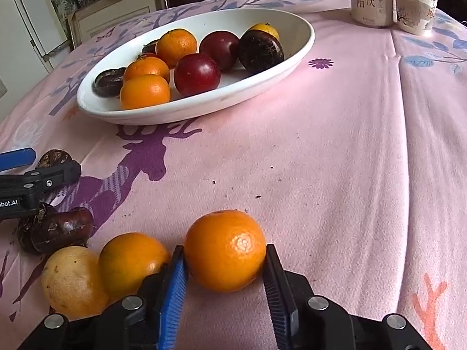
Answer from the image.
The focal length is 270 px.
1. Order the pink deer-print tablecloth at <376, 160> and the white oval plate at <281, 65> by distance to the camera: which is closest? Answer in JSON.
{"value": "pink deer-print tablecloth"}
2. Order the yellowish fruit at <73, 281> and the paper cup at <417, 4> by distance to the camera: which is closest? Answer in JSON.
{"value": "yellowish fruit"}
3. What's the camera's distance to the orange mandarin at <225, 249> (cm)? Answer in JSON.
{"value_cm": 10.2}
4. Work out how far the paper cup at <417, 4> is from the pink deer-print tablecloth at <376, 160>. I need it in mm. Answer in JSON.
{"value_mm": 269}
